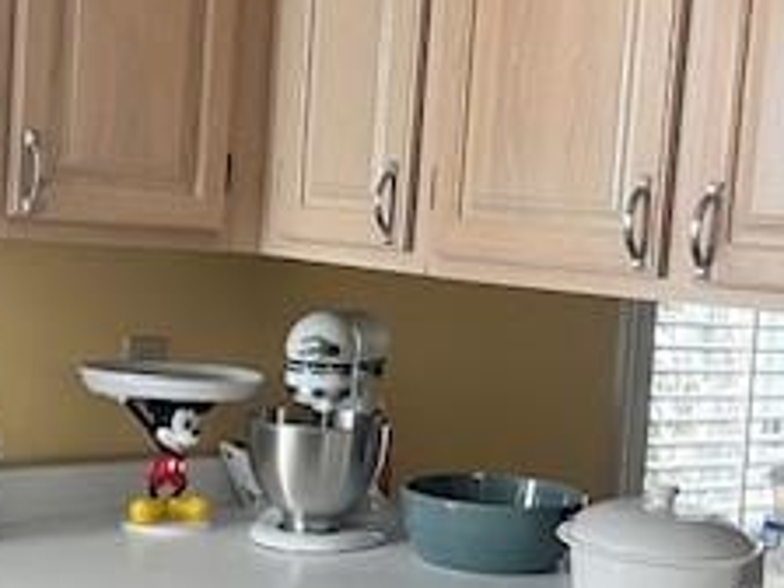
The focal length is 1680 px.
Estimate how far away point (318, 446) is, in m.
2.516
